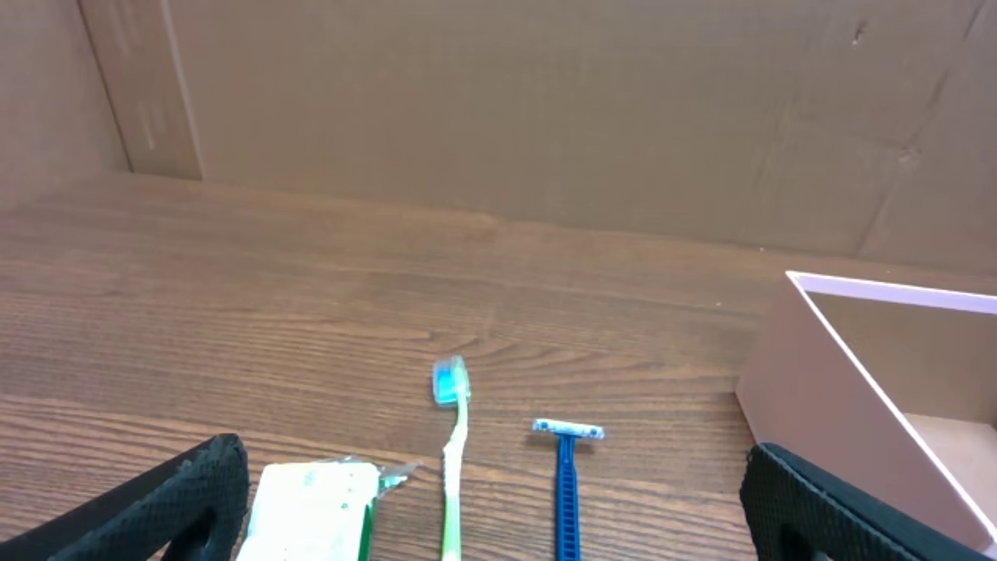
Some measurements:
i need the depth for the blue razor
0.311 m
How far forward, along the gripper's axis, is the green toothbrush from the tips of the jaws?
0.206 m
I need to center on the green toothbrush. Shift left or right?
Left
Looking at this frame, should the TCP go left to align with the blue razor? Return a boolean.
False
